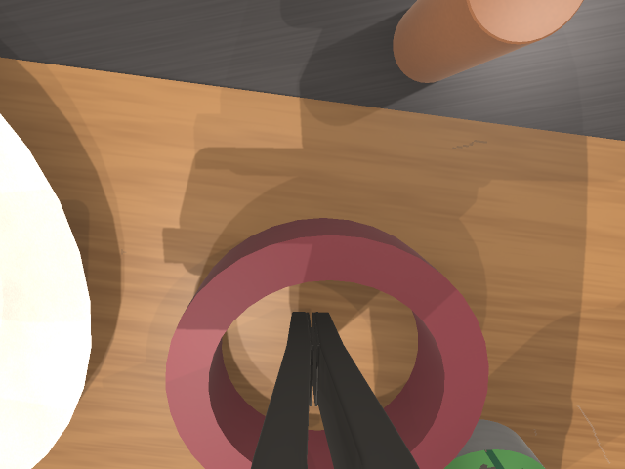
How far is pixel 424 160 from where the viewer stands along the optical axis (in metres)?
0.124

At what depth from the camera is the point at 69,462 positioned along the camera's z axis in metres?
0.145

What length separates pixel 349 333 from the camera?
0.138 m

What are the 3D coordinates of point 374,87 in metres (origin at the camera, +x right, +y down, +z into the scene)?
(0.020, -0.048, 0.118)

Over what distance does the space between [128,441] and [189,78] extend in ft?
0.478

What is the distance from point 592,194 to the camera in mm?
131

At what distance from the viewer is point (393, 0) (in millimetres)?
113

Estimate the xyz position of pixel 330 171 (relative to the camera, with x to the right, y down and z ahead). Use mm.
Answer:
(6, -21, 122)

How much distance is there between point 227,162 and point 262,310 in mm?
56

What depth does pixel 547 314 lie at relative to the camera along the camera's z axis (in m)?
0.141

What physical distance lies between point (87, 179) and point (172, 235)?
34 mm

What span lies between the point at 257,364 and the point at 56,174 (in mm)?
100

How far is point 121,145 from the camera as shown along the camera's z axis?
11.5 cm

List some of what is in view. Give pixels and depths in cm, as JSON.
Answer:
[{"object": "cylinder", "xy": [471, 32], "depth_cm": 7.5}]

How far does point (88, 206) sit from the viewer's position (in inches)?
4.70
